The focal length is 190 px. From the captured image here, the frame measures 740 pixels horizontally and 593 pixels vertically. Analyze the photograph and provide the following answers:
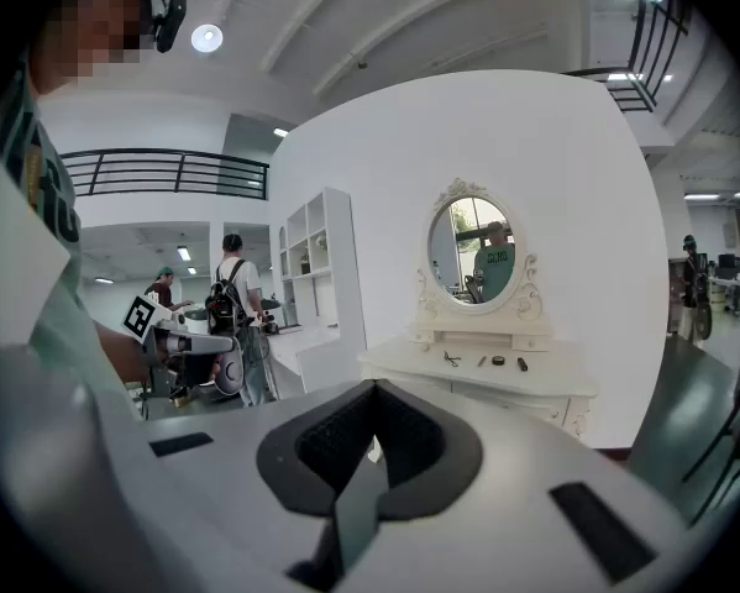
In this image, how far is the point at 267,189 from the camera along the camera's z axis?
3.18 m

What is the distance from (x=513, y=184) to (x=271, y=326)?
2053 millimetres

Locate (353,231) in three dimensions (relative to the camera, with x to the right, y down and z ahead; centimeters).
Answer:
(-13.5, -54.4, 150.2)

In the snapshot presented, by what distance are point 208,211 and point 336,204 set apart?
275.4 cm

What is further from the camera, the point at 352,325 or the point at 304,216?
the point at 304,216

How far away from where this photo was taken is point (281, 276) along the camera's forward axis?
2.06 metres

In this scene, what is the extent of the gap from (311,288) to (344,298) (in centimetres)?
75.5

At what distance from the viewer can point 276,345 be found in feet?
4.62

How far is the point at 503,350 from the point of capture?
0.72 m

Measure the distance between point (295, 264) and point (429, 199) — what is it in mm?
1419

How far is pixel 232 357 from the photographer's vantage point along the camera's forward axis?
1357mm

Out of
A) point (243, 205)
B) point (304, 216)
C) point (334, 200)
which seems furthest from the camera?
point (243, 205)

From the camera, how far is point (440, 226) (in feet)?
3.27

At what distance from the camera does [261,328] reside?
160.4cm

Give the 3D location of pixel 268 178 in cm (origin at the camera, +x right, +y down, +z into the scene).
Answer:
(-210.1, -242.7, 316.8)

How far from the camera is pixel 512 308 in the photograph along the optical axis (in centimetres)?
77.3

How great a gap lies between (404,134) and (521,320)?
1.37 metres

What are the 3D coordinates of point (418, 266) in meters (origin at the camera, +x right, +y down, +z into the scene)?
(0.297, -0.187, 1.115)

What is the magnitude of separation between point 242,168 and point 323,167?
247.6cm

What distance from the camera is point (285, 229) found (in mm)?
1875

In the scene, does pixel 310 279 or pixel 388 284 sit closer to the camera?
pixel 388 284

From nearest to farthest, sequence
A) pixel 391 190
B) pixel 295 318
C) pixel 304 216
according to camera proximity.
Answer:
pixel 391 190, pixel 304 216, pixel 295 318

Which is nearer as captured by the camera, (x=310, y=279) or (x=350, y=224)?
(x=350, y=224)
